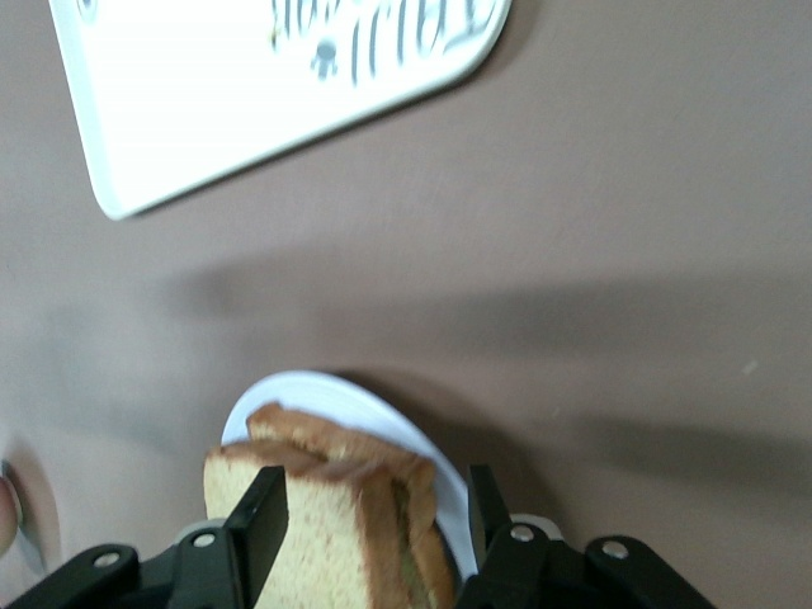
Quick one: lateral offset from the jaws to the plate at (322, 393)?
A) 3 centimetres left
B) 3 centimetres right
A)
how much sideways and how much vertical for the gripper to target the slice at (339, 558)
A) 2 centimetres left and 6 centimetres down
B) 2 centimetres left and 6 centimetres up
A)
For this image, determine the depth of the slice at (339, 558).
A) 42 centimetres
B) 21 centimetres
B)
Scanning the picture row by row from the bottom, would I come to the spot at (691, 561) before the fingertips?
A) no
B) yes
B)
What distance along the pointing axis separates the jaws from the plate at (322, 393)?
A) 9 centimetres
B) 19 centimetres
A)
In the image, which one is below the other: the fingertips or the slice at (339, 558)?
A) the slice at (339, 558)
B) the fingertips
A)
